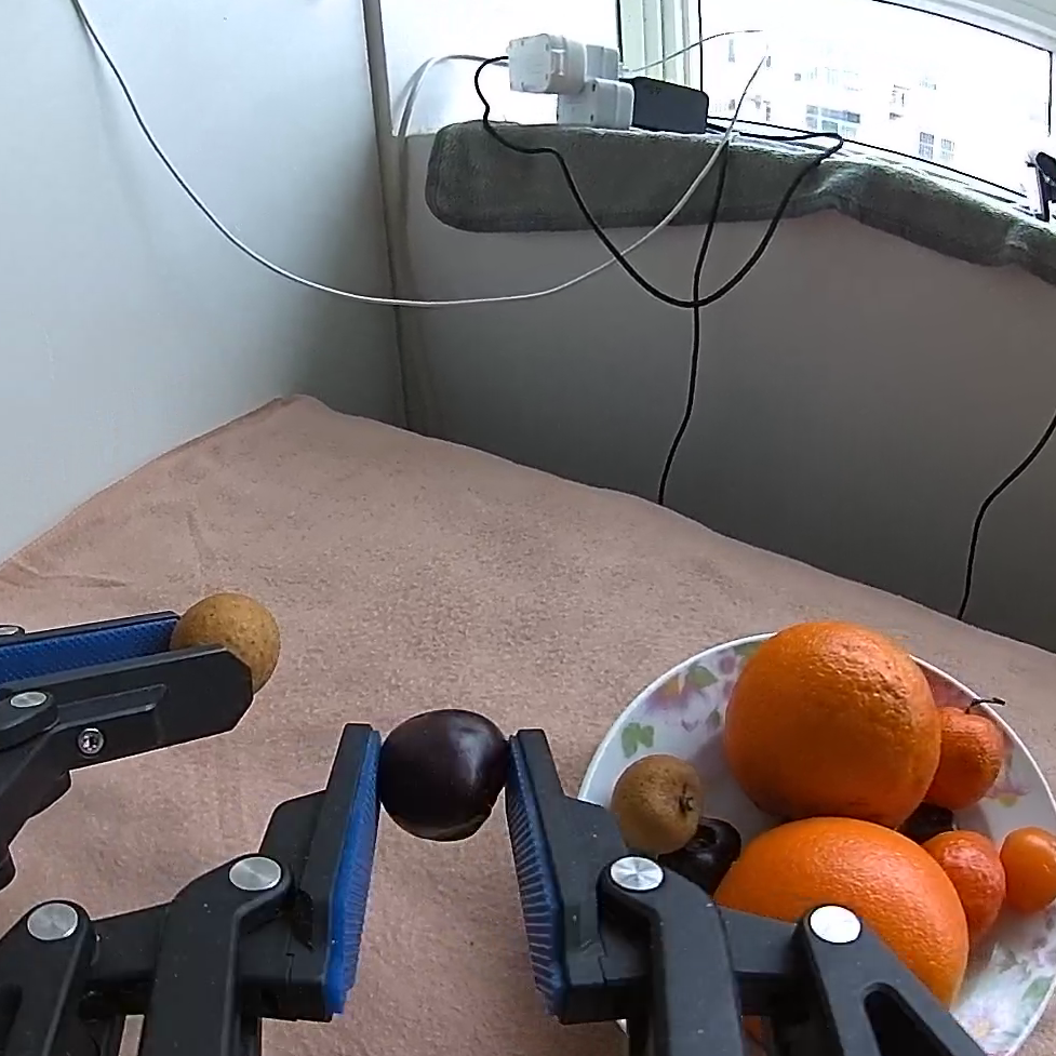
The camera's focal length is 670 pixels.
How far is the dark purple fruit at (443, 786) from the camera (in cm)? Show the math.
Physical size ≈ 2.3 cm
Opposite edges: (443, 710), (443, 840)
Size in pixels = 840 − 710 = 130 px
Distance from the camera = focal length × physical size ÷ size in pixels = 670 × 2.3 ÷ 130 = 11.9 cm
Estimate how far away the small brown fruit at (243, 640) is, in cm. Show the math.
Physical size ≈ 2.4 cm
Opposite edges: (187, 610), (278, 659)
Size in pixels = √((278 − 187)² + (659 − 610)²) = 103 px
Distance from the camera = focal length × physical size ÷ size in pixels = 670 × 2.4 ÷ 103 = 15.6 cm
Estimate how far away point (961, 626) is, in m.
0.26
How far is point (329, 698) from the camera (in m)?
0.26
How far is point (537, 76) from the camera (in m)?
0.39
